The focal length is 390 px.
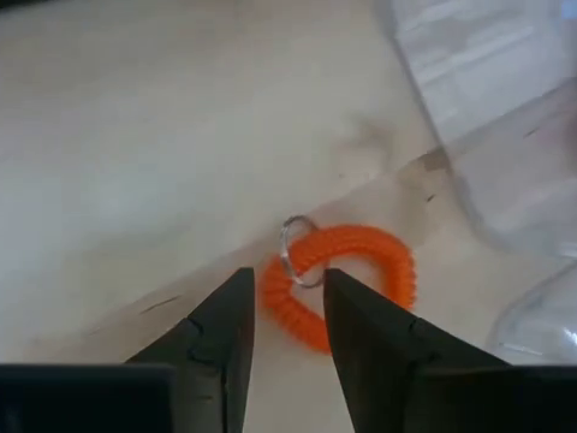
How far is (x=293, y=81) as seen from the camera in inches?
5.70

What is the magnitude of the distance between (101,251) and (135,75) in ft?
0.19

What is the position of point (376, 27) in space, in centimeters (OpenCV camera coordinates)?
(3.6, -7.7, 16.2)

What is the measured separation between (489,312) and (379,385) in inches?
4.68

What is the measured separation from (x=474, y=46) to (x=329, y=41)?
2.91 inches

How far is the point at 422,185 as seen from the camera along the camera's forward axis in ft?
0.53

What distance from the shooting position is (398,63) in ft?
0.54

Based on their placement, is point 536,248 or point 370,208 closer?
point 370,208

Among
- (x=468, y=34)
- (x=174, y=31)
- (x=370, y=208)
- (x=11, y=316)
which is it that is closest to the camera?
(x=11, y=316)

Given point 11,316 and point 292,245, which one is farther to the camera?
point 292,245

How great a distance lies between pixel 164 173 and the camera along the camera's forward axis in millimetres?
123

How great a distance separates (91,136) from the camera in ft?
0.38

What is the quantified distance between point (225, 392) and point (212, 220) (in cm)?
7.4

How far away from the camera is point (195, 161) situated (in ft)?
0.42

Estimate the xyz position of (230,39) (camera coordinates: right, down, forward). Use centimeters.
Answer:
(-2.1, -6.3, 13.7)

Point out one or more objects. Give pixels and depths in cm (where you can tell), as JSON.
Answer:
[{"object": "orange-red spring keychain", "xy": [388, 255], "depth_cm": 14.8}, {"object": "small metal ring", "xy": [297, 250]}]

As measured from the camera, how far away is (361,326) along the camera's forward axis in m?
0.08

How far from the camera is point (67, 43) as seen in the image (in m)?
0.12
